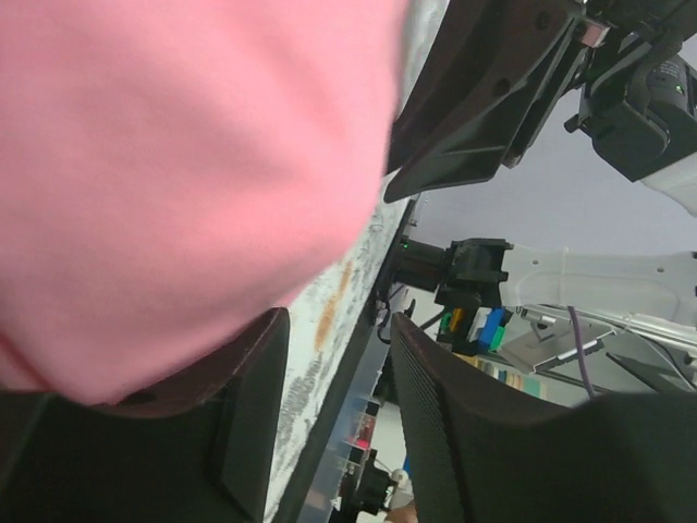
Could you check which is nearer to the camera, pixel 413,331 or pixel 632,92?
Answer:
pixel 413,331
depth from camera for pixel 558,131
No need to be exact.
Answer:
69 cm
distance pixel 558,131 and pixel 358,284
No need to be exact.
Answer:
50 cm
